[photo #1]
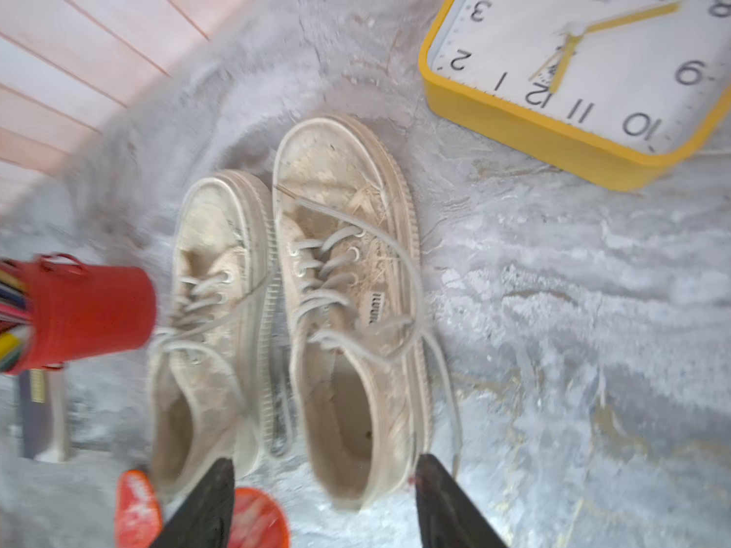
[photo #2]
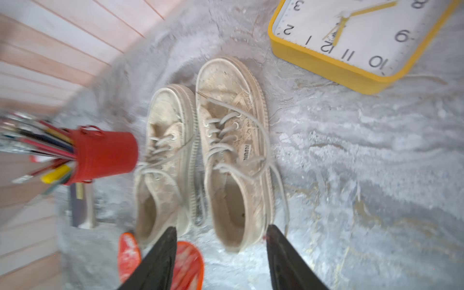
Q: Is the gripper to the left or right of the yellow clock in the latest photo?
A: Left
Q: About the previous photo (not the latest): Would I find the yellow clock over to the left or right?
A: Right
